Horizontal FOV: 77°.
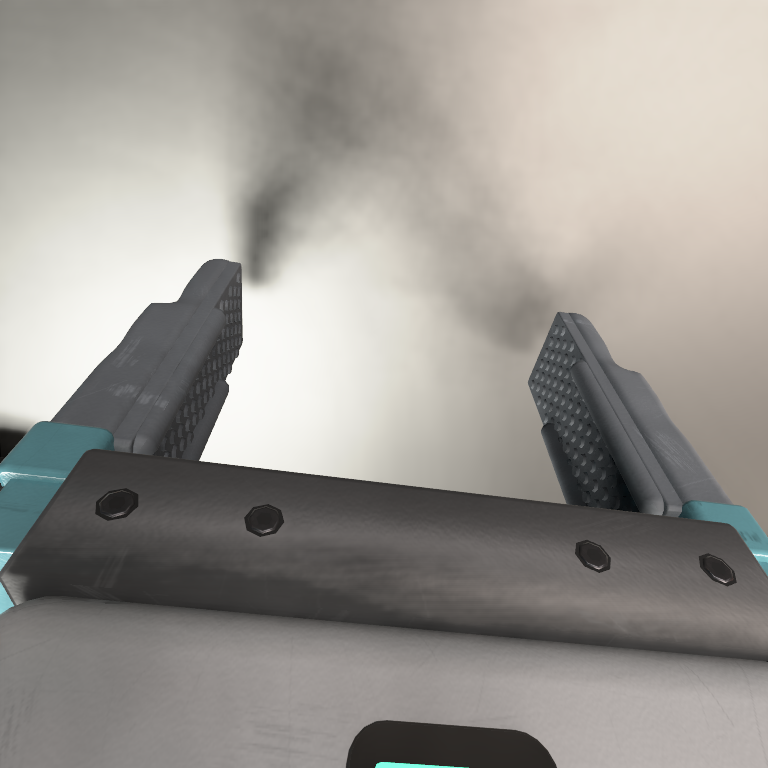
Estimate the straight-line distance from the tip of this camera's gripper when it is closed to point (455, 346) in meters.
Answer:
0.03

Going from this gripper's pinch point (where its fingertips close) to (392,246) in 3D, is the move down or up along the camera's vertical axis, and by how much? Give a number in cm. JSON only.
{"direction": "up", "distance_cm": 2.5}

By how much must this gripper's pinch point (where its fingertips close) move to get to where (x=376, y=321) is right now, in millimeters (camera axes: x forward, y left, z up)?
(16, 6, 4)

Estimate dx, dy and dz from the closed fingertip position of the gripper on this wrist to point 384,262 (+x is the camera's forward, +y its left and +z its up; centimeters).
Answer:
(0.3, 0.4, 2.1)

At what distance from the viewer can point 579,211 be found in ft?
0.47

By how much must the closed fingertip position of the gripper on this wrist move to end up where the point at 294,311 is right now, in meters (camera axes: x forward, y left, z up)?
(0.014, 0.034, 0.007)

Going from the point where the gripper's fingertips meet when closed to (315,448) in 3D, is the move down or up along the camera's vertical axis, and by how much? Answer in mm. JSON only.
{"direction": "down", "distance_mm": 45}

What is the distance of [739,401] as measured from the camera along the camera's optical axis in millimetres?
188

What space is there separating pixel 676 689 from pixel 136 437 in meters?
0.08

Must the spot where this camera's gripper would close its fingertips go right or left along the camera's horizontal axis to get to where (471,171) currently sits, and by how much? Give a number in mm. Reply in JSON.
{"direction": "right", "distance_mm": 21}

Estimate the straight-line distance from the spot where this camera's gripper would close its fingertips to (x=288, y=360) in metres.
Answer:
0.05

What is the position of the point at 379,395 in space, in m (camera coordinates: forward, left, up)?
(0.188, 0.002, -0.004)

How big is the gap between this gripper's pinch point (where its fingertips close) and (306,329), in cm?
3.6

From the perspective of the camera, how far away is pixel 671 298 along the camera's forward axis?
0.530 feet

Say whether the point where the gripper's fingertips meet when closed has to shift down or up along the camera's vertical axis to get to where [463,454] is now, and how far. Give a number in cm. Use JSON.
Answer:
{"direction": "down", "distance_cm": 4.8}

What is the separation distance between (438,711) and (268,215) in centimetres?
13.6

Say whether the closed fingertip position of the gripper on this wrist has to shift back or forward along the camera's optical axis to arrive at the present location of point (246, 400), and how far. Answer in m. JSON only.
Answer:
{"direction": "forward", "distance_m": 0.038}

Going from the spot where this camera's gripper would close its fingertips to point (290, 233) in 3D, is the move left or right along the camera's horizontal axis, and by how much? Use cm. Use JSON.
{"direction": "left", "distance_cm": 3.3}

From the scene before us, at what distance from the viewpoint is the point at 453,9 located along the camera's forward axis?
0.12 meters

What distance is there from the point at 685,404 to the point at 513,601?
0.17 meters
